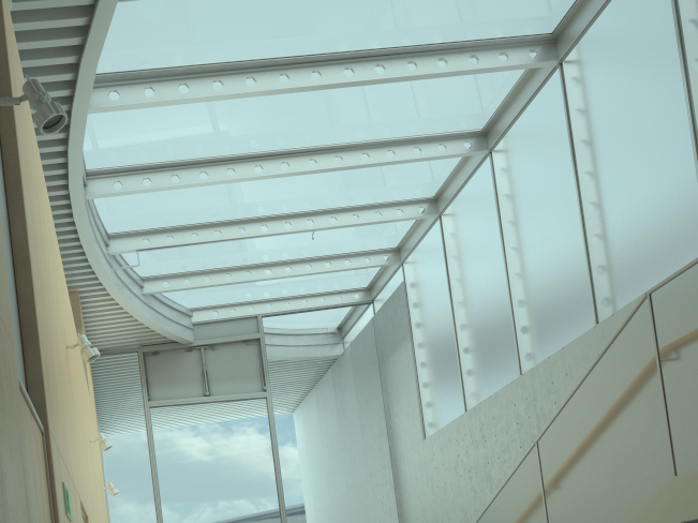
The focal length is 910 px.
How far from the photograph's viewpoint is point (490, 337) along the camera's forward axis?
11216 mm

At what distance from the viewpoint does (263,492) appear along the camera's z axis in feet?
47.0

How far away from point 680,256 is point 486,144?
396 cm

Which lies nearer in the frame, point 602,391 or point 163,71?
point 602,391

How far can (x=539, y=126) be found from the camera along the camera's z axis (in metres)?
10.1

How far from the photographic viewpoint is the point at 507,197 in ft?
35.5

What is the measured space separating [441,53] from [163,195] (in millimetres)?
3460

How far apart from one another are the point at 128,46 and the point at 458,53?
10.1ft

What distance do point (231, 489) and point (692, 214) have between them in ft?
28.9

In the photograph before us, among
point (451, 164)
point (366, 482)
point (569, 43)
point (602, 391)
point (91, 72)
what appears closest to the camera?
point (602, 391)

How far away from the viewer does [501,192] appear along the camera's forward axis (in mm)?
11002

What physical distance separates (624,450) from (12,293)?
3.53 m

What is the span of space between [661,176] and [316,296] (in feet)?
27.4

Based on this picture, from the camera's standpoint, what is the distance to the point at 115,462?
14.0m

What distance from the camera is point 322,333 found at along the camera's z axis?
15.5 metres

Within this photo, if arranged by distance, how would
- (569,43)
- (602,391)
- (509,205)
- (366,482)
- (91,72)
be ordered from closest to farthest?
1. (602,391)
2. (91,72)
3. (569,43)
4. (509,205)
5. (366,482)

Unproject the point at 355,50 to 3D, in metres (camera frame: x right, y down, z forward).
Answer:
(0.03, -1.76, 9.16)

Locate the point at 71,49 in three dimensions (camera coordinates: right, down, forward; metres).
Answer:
(-2.02, -1.46, 7.31)

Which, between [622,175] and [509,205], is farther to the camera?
[509,205]

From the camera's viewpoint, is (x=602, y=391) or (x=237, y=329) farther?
(x=237, y=329)

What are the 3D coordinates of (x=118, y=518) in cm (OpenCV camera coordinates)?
(-358, 382, 1365)

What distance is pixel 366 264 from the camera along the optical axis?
14.3m

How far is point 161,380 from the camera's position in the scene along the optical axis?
14.7m
